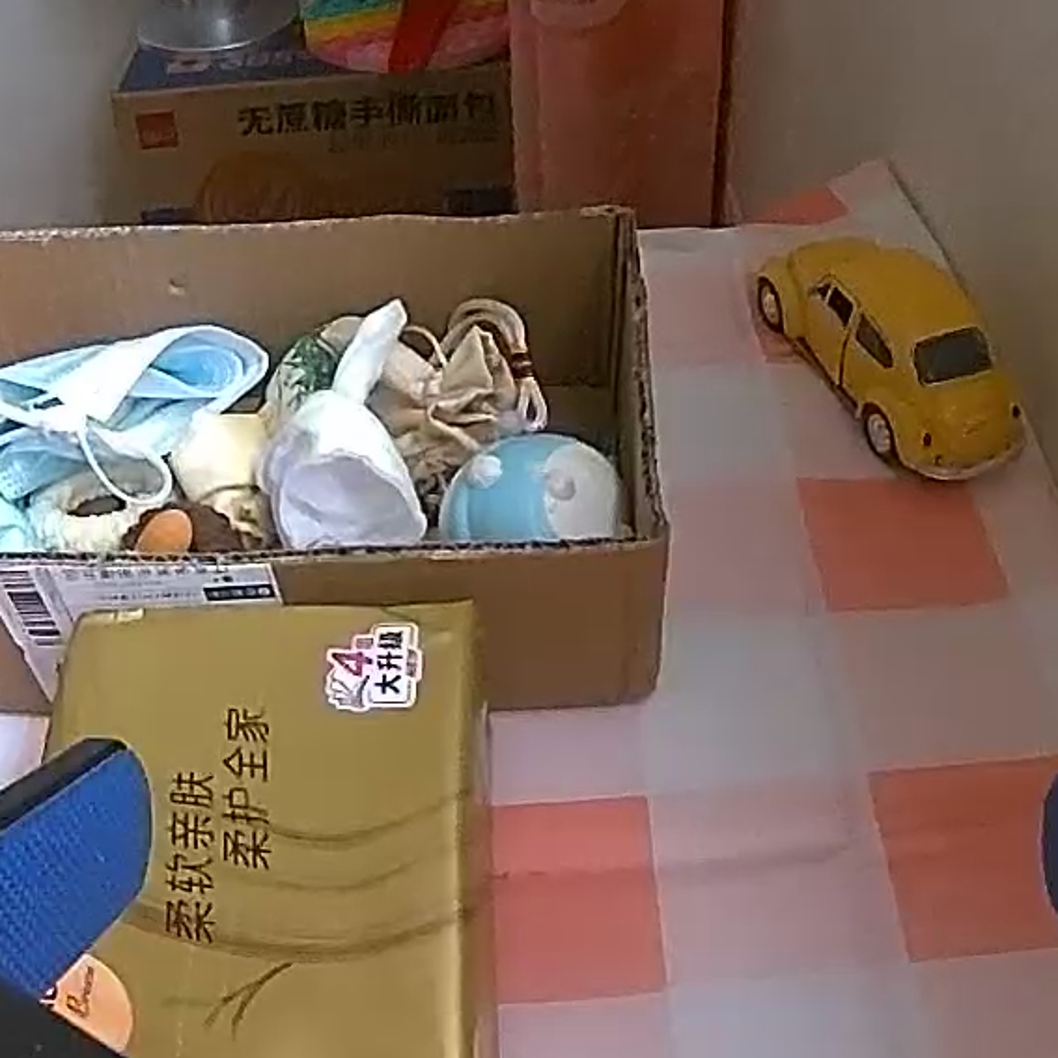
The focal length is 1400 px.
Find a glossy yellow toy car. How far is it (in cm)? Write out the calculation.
Position in the image: (883, 318)
Opposite edges: (844, 398), (965, 295)
Apparent size = sqrt((965 - 844)^2 + (398 - 295)^2) = 159 px
Physical size: about 5.0 cm
Depth = focal length * physical size / apparent size = 1400 * 5.0 / 159 = 44.0 cm
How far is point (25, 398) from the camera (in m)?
0.357
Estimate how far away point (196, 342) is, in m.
0.389
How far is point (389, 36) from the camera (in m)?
1.076
